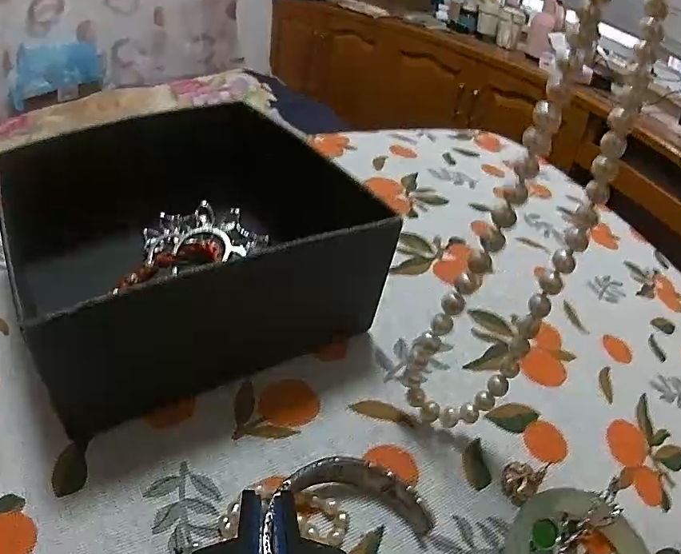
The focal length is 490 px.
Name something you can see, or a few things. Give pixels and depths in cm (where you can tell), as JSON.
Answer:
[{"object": "pearl necklace", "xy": [548, 176]}, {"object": "little green-stone charm", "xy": [548, 536], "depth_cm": 14.3}, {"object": "small pearl strand", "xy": [325, 519]}, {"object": "black box", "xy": [205, 319], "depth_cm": 14.4}, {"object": "silver bangle", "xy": [360, 478]}, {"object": "wooden dresser", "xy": [468, 71], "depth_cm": 141.5}]

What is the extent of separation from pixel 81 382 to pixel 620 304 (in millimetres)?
291

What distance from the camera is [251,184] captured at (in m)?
0.252

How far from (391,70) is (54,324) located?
1.742 m

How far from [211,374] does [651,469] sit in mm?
194

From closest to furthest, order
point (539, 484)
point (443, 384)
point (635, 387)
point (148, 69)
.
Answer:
1. point (539, 484)
2. point (443, 384)
3. point (635, 387)
4. point (148, 69)

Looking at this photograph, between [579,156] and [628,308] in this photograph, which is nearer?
[628,308]

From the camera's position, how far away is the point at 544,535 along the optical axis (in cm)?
14.2

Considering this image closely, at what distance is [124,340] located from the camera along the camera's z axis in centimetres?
12.9

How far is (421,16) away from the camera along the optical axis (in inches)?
64.11

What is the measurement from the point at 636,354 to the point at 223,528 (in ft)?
0.766

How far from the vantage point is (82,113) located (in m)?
1.118

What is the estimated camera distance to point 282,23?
2.055 meters

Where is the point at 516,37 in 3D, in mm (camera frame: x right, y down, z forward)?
(636, -869, 1520)

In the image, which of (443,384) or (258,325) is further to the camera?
(443,384)

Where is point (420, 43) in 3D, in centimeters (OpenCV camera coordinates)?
(28.6, -79.8, 152.4)

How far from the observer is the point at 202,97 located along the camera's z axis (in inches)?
49.96

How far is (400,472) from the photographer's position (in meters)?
0.157
